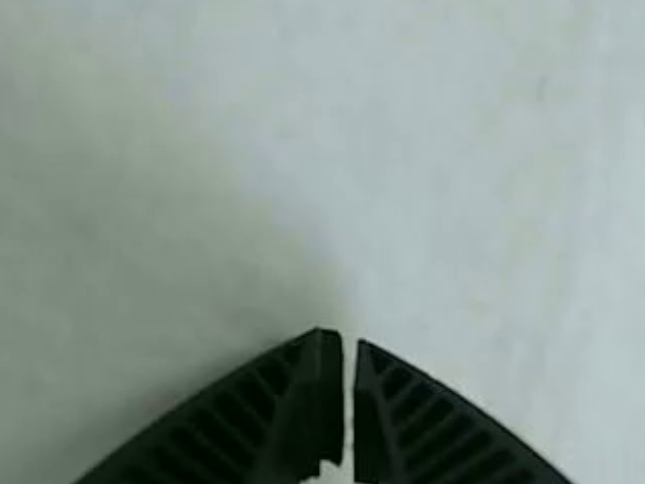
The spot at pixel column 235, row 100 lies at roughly 12 centimetres from the camera.
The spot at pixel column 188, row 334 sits 12 centimetres from the camera.
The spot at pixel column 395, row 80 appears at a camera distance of 12 centimetres.
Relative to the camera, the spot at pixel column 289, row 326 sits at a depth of 13 centimetres.
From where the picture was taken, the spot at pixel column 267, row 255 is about 12 centimetres away.
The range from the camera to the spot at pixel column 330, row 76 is 12 centimetres.
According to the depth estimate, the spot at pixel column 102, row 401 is 12 centimetres from the camera.
